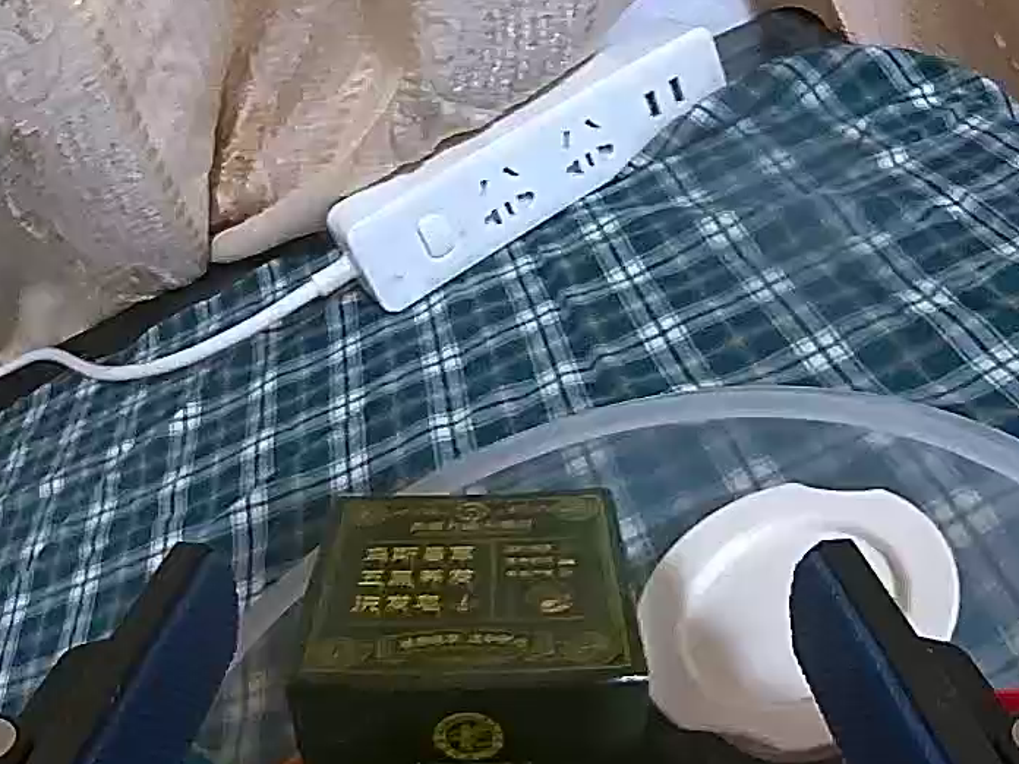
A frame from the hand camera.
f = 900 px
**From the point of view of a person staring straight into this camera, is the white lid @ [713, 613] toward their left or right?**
left

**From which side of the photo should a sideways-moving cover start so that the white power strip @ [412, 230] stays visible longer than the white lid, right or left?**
right

